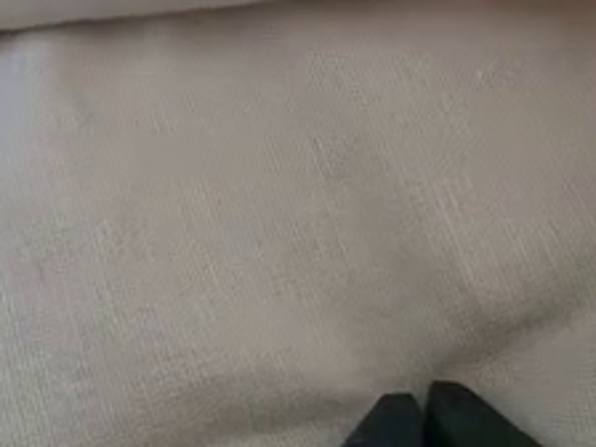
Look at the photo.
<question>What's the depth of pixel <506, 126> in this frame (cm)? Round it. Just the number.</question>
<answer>13</answer>
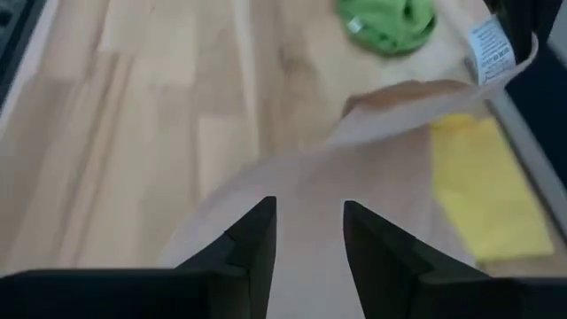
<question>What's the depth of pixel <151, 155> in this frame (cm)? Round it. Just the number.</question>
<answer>21</answer>
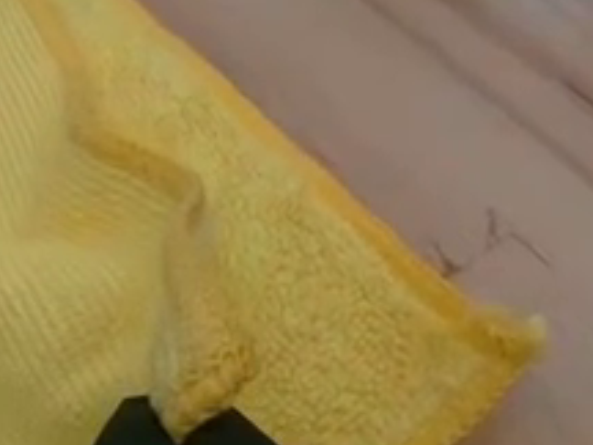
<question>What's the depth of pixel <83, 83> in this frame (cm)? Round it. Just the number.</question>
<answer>17</answer>
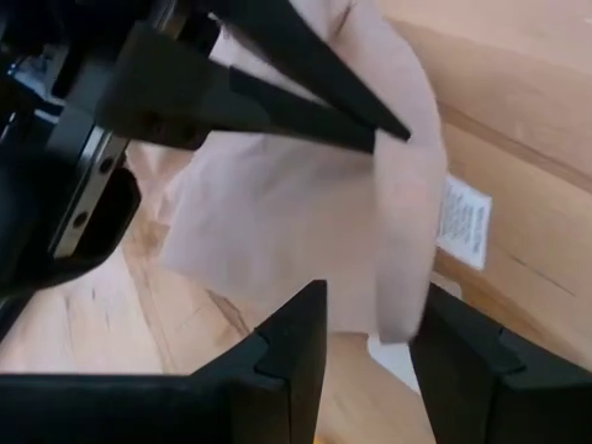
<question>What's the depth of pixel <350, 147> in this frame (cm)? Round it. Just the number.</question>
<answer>14</answer>
